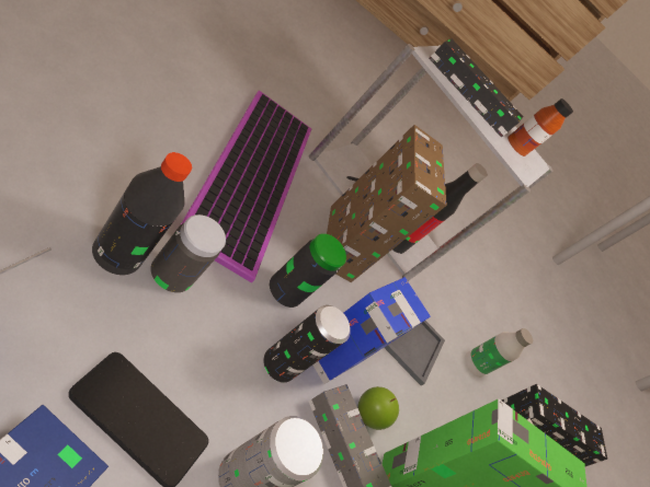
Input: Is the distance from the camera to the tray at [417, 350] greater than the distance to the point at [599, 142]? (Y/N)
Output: N.
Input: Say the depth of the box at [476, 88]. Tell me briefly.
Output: 92.1 centimeters.
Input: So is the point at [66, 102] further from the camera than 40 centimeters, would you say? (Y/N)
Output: Y.
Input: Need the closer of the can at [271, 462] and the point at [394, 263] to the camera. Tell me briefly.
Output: Closer: the can at [271, 462]
